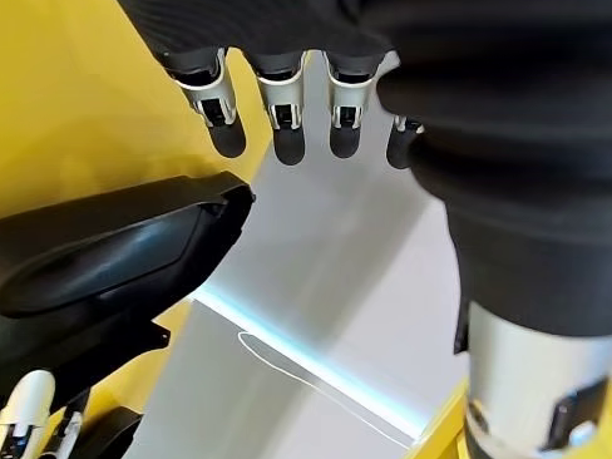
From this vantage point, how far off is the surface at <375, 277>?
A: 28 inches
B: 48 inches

A

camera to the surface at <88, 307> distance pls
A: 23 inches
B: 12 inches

B

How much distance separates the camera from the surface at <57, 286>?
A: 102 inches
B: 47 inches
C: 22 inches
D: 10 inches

D

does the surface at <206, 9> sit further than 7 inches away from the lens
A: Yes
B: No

B

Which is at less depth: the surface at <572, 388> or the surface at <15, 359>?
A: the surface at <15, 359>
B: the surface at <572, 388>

B

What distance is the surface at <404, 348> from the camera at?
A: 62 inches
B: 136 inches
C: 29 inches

C

